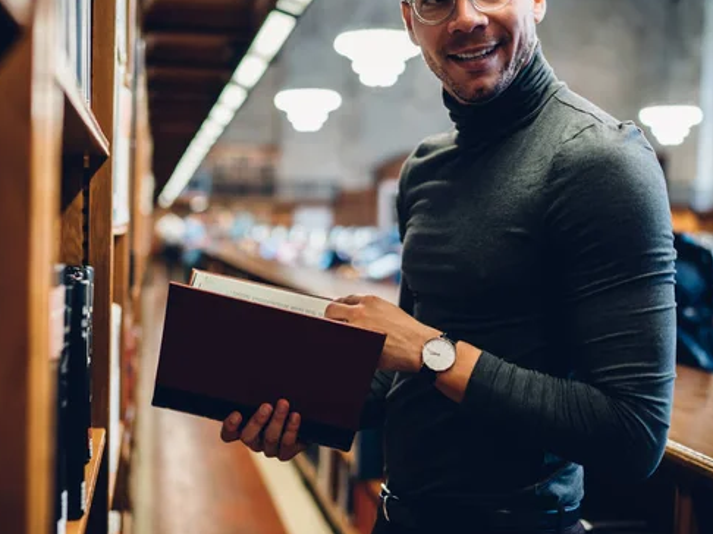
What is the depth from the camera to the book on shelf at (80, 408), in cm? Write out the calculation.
Opposite edges: (79, 266), (77, 519)
Actual size across the view: about 31.9 cm
Size in pixels = sqrt((79 - 77)^2 + (519 - 266)^2) = 253 px
Focal length: about 740 px
Distance from the camera = focal length * actual size / size in pixels = 740 * 31.9 / 253 = 93.3 cm
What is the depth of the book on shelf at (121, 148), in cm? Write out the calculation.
Opposite edges: (123, 85), (119, 231)
Actual size across the view: about 31.7 cm
Size in pixels = sqrt((123 - 119)^2 + (231 - 85)^2) = 146 px
Distance from the camera = focal length * actual size / size in pixels = 740 * 31.7 / 146 = 160.7 cm
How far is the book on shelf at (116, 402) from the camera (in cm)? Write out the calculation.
Opposite edges: (116, 303), (114, 475)
Actual size across the view: about 35.6 cm
Size in pixels = sqrt((116 - 114)^2 + (475 - 303)^2) = 172 px
Distance from the camera = focal length * actual size / size in pixels = 740 * 35.6 / 172 = 153.2 cm
